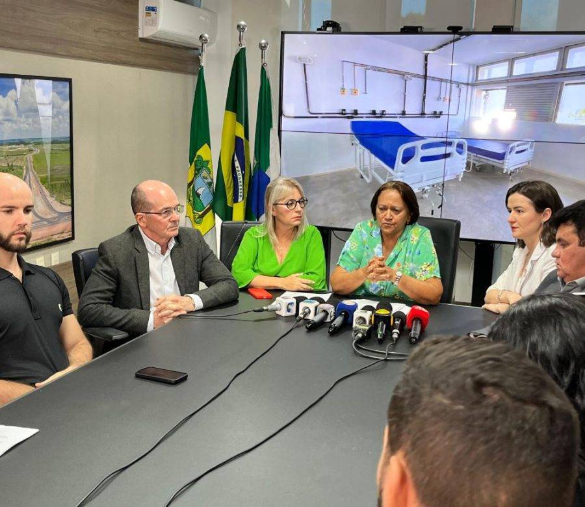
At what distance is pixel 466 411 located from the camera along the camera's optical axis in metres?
0.63

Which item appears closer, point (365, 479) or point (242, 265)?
point (365, 479)

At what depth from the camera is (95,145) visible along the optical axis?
3.96 m

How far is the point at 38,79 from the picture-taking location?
133 inches

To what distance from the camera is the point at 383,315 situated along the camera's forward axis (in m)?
2.28

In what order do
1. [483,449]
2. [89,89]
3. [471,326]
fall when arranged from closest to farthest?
[483,449], [471,326], [89,89]

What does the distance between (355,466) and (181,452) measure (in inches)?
16.1

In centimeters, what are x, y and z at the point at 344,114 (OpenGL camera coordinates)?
(37, 100, -446)

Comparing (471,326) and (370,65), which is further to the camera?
(370,65)

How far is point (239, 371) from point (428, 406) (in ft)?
4.43

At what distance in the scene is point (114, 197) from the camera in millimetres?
4203

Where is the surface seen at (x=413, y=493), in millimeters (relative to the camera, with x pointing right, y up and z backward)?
(123, -243, -635)

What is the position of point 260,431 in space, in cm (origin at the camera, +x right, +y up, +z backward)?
(-8, -45, -159)

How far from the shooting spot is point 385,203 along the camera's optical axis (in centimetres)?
285

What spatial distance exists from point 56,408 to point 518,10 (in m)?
4.10

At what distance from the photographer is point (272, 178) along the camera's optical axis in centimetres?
469

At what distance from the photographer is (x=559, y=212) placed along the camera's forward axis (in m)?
2.32

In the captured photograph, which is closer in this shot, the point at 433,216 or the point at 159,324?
the point at 159,324

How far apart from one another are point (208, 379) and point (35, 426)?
50 cm

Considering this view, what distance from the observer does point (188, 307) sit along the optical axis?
2523mm

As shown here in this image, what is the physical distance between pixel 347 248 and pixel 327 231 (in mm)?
1750

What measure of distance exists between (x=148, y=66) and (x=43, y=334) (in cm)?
265

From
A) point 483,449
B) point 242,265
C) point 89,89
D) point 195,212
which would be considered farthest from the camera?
point 195,212
